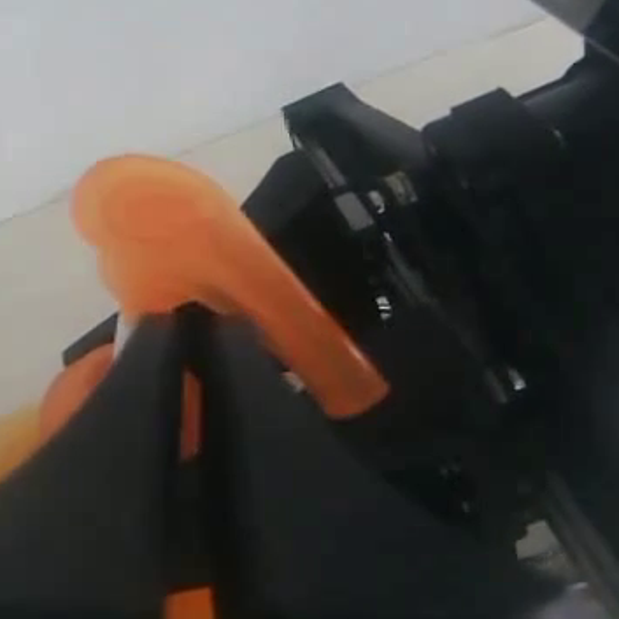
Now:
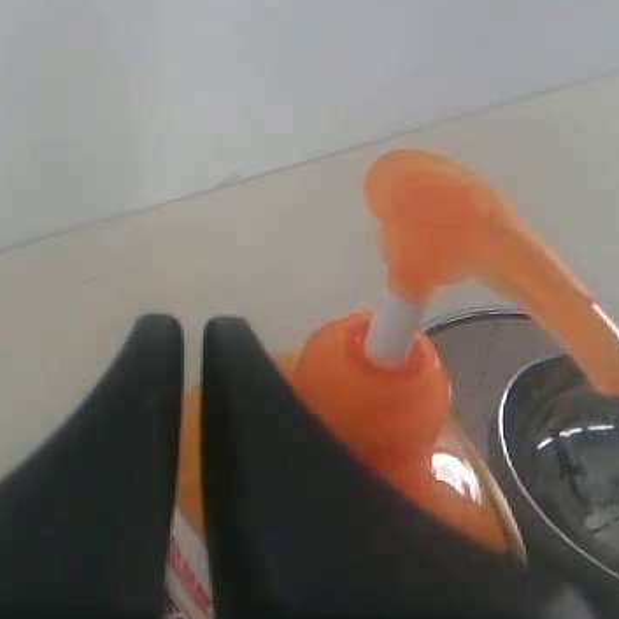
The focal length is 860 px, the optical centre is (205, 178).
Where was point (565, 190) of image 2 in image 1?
hidden
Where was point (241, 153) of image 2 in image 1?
[68, 165]
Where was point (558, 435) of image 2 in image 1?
hidden
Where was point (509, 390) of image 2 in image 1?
hidden
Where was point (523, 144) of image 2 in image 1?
hidden
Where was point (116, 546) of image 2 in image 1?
on the gripper
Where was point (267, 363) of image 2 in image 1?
on the gripper
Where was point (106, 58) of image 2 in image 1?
out of view
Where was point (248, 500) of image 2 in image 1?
on the gripper
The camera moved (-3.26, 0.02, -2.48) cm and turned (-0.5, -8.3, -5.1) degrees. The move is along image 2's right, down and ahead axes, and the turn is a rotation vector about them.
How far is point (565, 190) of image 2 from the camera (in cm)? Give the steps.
Same point in image 1: hidden, so can't triangulate
Depth ≈ 66.6 cm
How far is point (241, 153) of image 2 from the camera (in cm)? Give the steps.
Same point in image 1: (68, 165)
Lens distortion: small
With the camera's turn undone = (68, 165) rotated by (0.5, 8.3, 5.1) degrees = (196, 151)
Disparity in x = 196 - 241 = -45 px
Pixels from centre = 196 - 205 = -9 px
Depth = (focal length × move right - pixels from centre × move ahead) / disparity = (860 × (-3.26) - (-9) × (-2.48)) / (-45) = (-2803.6 - 22.32) / (-45) = -2825.92 / (-45) = 62.8 cm
